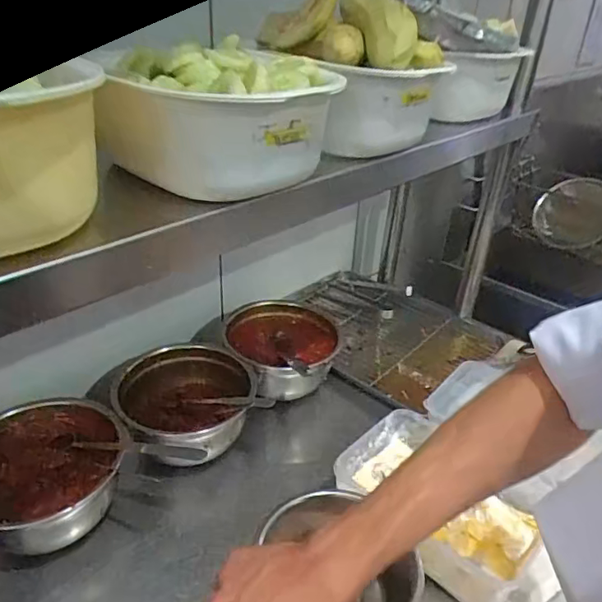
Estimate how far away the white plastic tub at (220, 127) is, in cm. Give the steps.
Edge pixels: (97, 89), (344, 87)
True size: about 22.2 cm
Apparent size = sqrt((344 - 97)^2 + (89 - 87)^2) = 247 px
Focal length: about 530 px
Distance = focal length * true size / apparent size = 530 * 22.2 / 247 = 47.6 cm
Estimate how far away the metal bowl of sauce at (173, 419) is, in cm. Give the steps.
Edge pixels: (110, 403), (253, 403)
True size: about 20.4 cm
Apparent size = 253 - 110 = 143 px
Distance = focal length * true size / apparent size = 530 * 20.4 / 143 = 75.6 cm
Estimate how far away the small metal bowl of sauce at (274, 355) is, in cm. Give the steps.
Edge pixels: (223, 341), (341, 341)
True size: about 19.5 cm
Apparent size = 341 - 223 = 118 px
Distance = focal length * true size / apparent size = 530 * 19.5 / 118 = 87.6 cm
